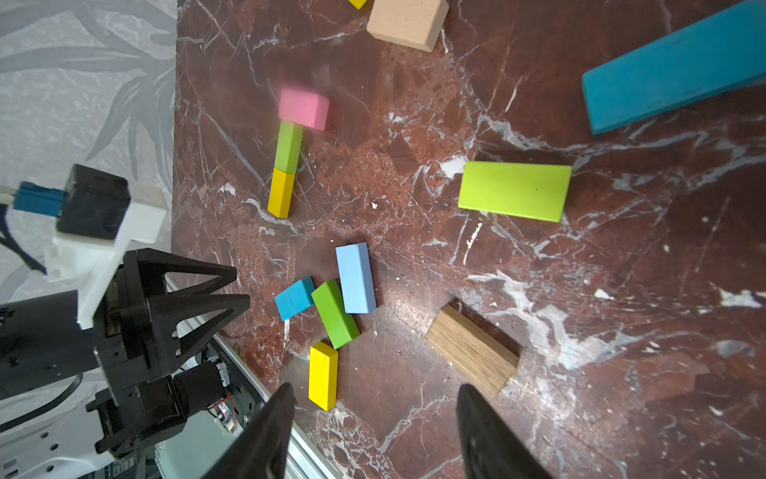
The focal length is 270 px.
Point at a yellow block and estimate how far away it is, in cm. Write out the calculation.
Position in the image: (281, 193)
Opposite edges: (277, 217), (284, 172)
Size in pixels = √((284 - 277)² + (217 - 172)²) = 46 px
True size ≈ 5.0 cm
Depth = focal length · true size / size in pixels = 270 · 5.0 / 46 = 29.3 cm
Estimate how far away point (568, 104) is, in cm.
16.0
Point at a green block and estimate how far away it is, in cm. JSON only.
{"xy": [289, 146], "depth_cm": 29.3}
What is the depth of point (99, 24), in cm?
43.0
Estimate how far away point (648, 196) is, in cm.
14.4
